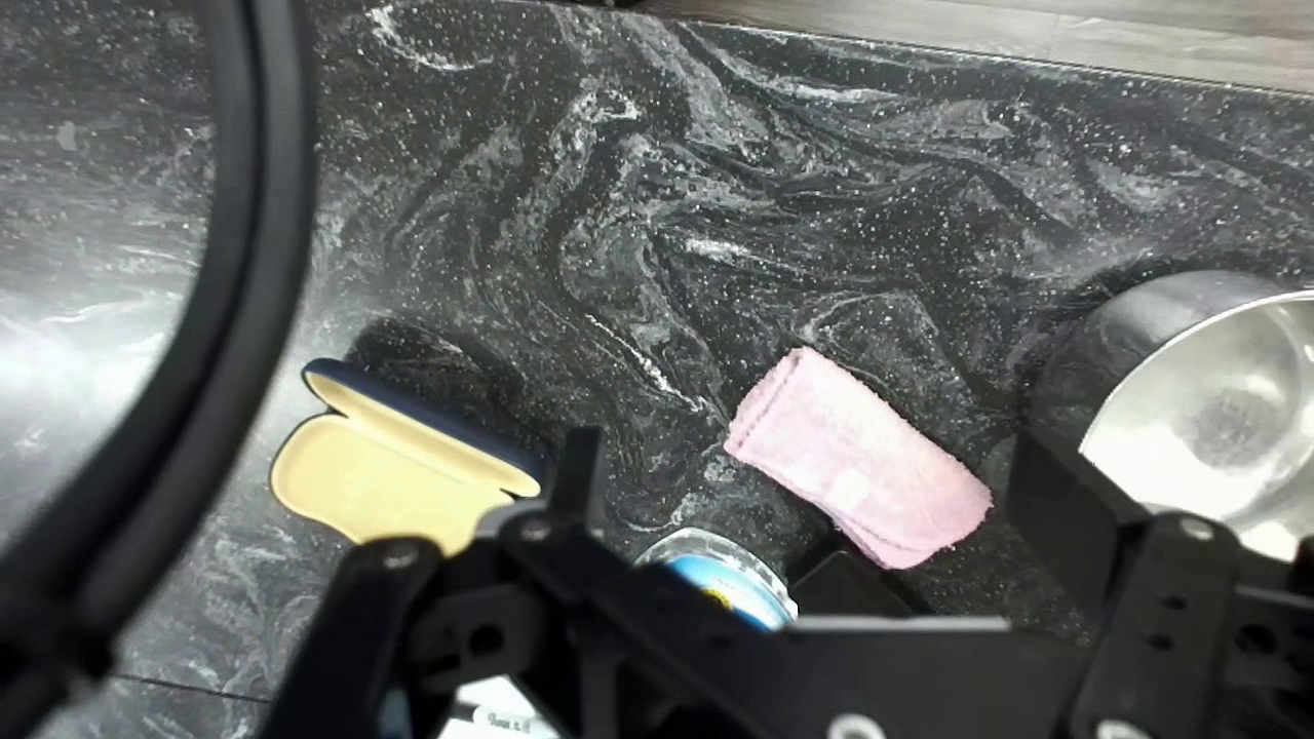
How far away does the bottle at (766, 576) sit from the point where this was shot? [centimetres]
47.5 centimetres.

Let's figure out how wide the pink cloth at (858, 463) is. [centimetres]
About 7.4 centimetres.

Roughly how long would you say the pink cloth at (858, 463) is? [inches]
Looks like 6.0 inches.

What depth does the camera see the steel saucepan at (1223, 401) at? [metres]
Somewhere near 0.423 metres.

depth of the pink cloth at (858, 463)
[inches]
The depth is 17.2 inches.

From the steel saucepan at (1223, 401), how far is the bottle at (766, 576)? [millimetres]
About 278 millimetres apart.

